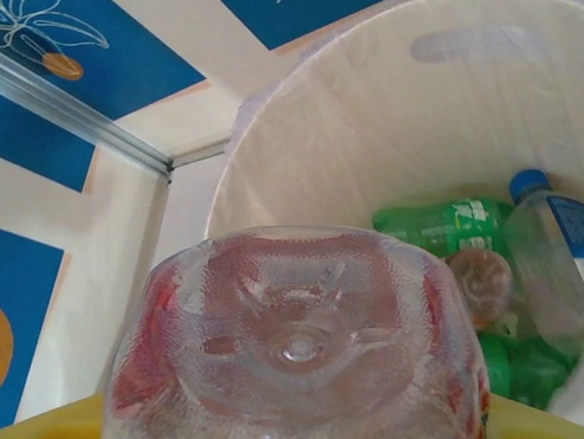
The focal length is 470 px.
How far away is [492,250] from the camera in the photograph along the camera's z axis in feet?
1.24

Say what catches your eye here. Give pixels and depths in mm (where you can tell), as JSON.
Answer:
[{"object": "green bottle", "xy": [442, 223], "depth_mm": 397}, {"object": "blue-capped clear bottle", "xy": [566, 254]}]

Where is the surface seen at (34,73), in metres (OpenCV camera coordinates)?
(-0.416, -0.235, 0.760)

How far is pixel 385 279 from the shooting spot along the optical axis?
0.248 feet

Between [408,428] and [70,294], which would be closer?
[408,428]

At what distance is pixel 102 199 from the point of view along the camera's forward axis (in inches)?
34.17

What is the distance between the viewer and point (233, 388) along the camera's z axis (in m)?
0.06

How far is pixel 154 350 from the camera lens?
0.224ft

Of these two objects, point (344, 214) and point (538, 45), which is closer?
point (538, 45)

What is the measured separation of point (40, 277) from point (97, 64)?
13.90 inches

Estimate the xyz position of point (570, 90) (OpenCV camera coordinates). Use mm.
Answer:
(162, -75, 269)

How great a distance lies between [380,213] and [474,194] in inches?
3.65

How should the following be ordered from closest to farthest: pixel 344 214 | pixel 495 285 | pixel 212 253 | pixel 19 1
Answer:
pixel 212 253, pixel 495 285, pixel 344 214, pixel 19 1

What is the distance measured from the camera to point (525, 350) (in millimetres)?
334

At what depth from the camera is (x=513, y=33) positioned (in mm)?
264

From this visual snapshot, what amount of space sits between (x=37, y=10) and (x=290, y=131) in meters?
0.50

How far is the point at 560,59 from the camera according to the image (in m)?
0.25
